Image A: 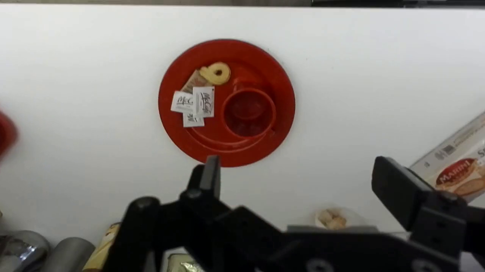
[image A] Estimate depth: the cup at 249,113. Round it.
53 cm

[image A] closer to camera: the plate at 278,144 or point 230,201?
the plate at 278,144

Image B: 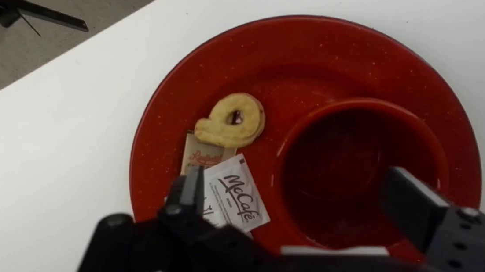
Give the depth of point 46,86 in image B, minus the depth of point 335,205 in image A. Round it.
-35 cm

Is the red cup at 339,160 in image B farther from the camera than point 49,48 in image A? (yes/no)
no

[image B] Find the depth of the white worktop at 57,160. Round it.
29 cm

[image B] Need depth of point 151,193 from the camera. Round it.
27 cm

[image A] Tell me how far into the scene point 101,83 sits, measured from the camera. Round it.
54 cm

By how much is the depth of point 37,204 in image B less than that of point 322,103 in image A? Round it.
23 cm

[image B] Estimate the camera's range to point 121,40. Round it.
27 cm

